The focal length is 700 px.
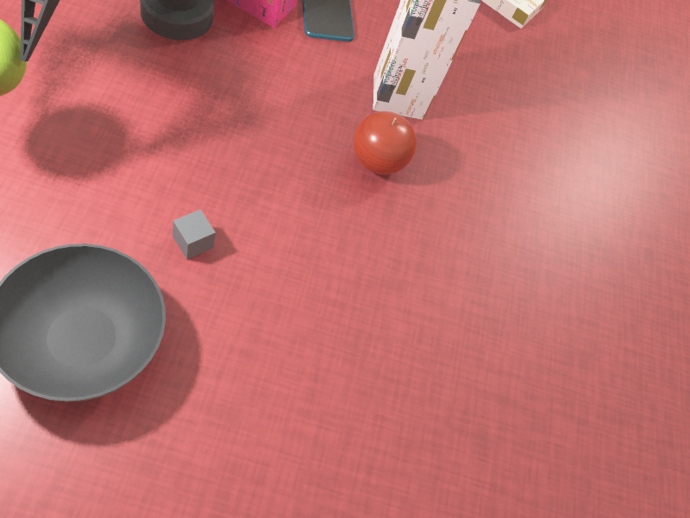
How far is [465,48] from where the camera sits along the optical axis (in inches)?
41.60

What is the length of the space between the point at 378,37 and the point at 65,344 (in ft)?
2.018

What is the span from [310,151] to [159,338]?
0.332 metres

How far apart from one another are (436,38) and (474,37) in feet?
0.855

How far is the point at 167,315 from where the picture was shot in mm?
744

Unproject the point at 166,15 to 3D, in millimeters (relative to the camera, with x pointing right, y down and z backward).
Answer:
(-231, -314, -905)

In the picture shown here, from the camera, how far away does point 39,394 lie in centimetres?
62.8

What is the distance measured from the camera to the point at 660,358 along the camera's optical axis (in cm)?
86.0

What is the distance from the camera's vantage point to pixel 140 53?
910 millimetres

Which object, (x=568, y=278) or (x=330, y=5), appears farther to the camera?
(x=330, y=5)

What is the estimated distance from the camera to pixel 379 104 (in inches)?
37.07

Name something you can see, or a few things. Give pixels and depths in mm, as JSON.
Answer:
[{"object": "bowl", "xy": [78, 322], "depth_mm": 715}, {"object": "cube", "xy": [193, 234], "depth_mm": 760}]

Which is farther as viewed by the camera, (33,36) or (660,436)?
(660,436)

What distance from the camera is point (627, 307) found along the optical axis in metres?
0.887

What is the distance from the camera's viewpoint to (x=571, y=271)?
2.937 feet

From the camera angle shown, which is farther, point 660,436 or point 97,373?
point 660,436

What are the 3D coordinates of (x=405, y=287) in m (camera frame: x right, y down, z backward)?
(0.072, 0.034, -0.827)

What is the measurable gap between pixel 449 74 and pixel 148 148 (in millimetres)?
448
